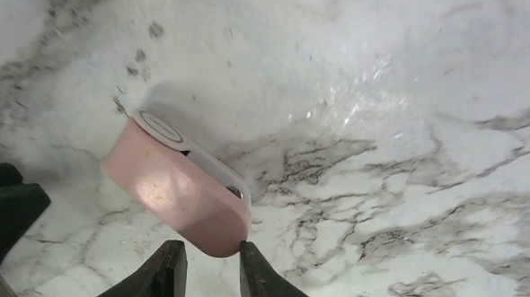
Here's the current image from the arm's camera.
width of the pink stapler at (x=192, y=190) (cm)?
3.2 centimeters

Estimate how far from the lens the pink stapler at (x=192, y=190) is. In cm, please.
14.3 centimeters

